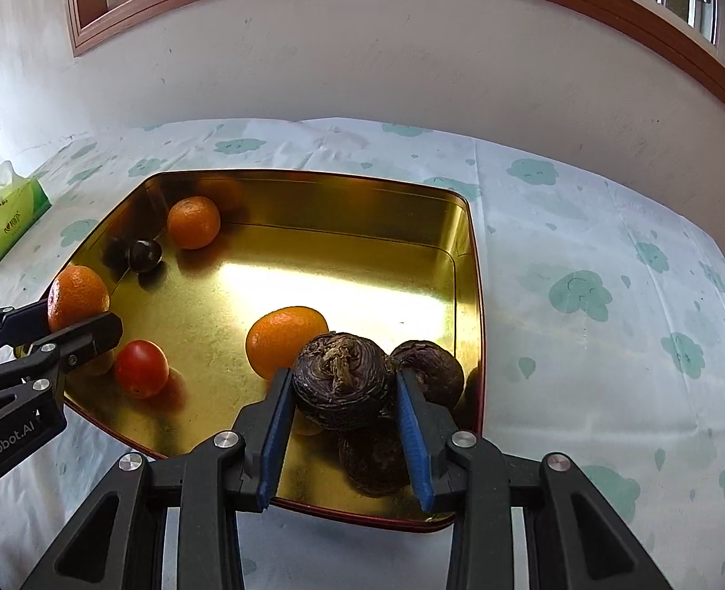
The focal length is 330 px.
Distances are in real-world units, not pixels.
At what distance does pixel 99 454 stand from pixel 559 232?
370 millimetres

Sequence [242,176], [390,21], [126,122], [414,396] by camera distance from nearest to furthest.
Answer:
[414,396], [242,176], [390,21], [126,122]

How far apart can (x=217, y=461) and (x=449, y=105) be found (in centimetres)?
52.2

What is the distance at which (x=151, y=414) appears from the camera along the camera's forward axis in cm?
14.0

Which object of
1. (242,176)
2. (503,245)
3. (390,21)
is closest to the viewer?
(242,176)

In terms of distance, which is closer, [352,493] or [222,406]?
[352,493]

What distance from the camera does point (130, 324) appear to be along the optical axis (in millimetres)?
176

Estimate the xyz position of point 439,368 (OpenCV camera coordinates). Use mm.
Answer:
(32, 30, 131)

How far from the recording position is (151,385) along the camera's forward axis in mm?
134

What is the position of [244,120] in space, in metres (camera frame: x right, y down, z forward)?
(-0.162, -0.246, 0.392)

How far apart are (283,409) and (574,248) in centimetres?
25.9

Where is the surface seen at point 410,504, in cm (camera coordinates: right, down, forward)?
(2.2, 9.1, 12.1)

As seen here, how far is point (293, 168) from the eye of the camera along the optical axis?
0.297 m

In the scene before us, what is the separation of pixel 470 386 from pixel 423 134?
0.319 meters

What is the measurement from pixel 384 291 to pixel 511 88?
41.3 cm

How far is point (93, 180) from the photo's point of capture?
318mm

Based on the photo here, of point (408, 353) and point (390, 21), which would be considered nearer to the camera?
point (408, 353)

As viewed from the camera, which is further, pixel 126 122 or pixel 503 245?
pixel 126 122

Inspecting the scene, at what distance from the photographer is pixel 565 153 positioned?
42.3 cm

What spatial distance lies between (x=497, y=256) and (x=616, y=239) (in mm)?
158

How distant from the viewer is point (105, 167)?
1.117ft

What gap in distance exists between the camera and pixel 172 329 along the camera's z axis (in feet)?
0.576

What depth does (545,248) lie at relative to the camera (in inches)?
9.17
